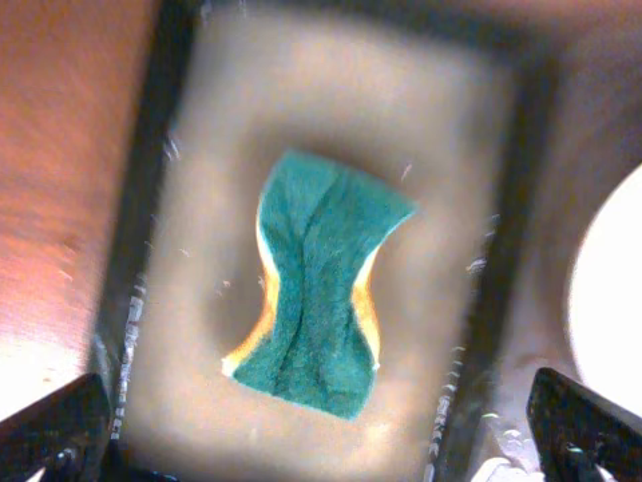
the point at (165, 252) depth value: 23.4 cm.
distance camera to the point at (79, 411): 8.3 cm.
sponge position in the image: (318, 288)
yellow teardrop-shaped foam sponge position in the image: Not visible.
